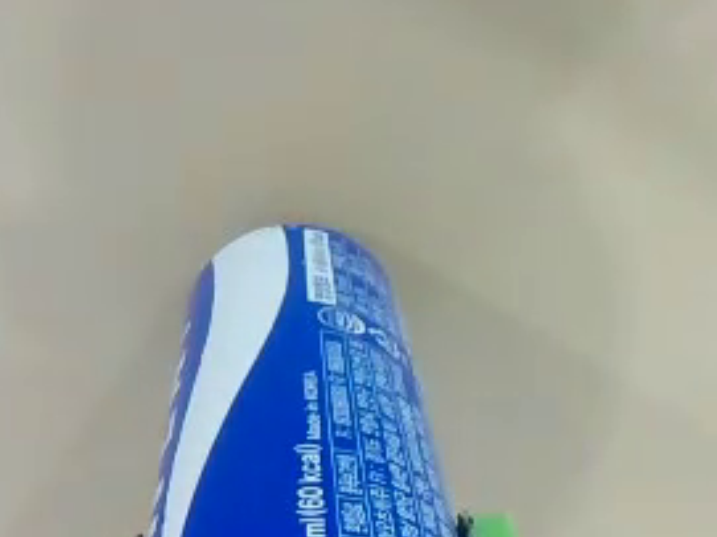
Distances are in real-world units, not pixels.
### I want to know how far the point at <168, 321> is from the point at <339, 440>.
I'd say 11.0 cm.

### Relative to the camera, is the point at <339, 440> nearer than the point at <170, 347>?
Yes

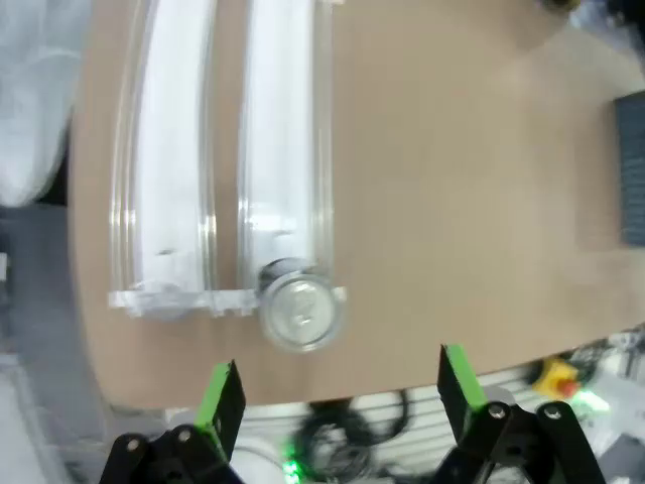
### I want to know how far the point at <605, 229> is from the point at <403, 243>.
I'd say 39.8 cm.

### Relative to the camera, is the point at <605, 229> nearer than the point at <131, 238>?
No

